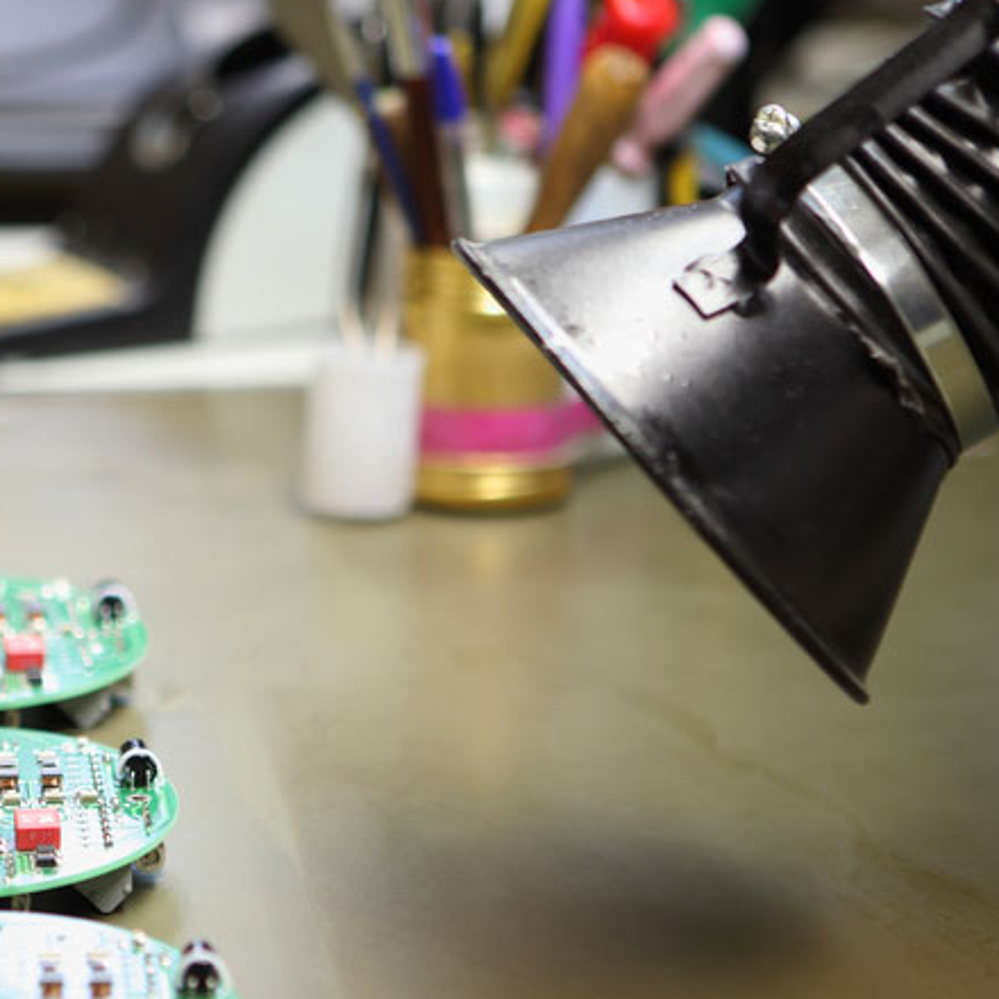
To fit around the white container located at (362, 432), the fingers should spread 36 millimeters.
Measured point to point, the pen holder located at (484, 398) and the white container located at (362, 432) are 45 millimeters apart.
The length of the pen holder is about 88 millimeters.
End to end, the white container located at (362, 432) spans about 55 millimeters.
